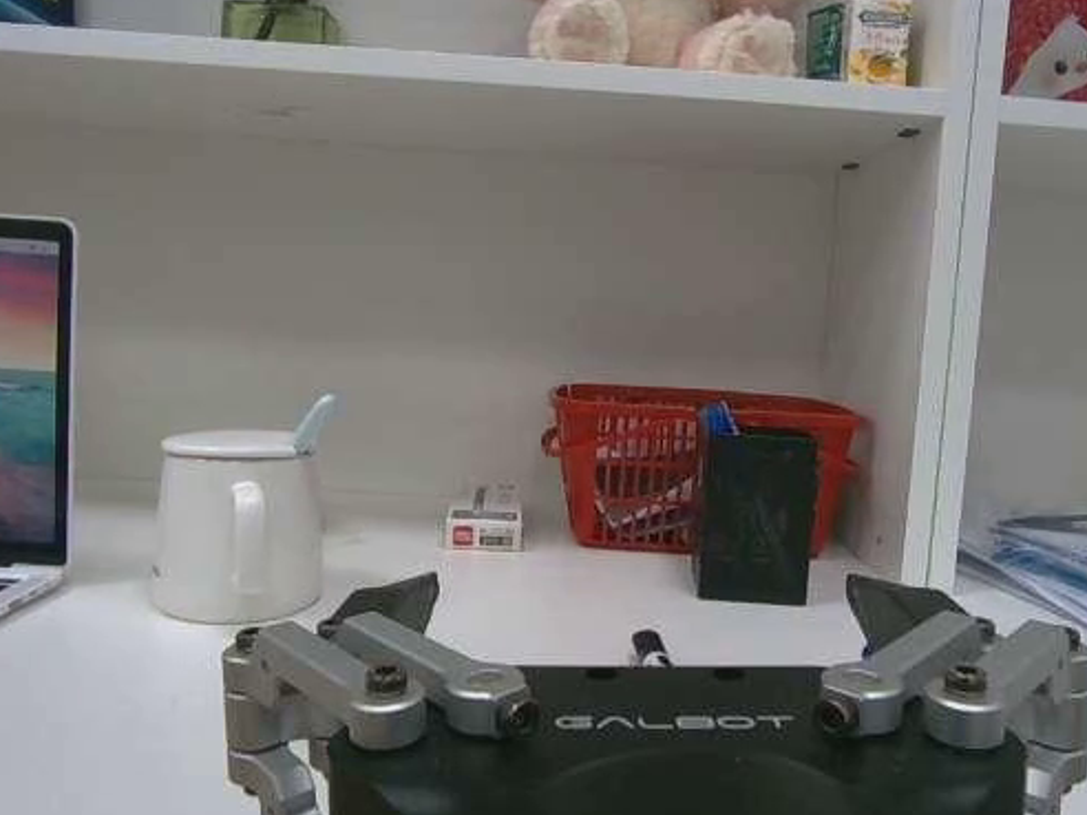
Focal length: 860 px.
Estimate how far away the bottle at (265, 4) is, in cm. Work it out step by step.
Actual size ~ 8.1 cm
Opposite edges: (225, 2), (322, 8)
Apparent size = sqrt((322 - 225)**2 + (8 - 2)**2) = 97 px
Depth = focal length * actual size / apparent size = 860 * 8.1 / 97 = 71.8 cm
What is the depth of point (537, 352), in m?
0.796
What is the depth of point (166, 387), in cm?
79.4
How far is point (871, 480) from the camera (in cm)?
65.9
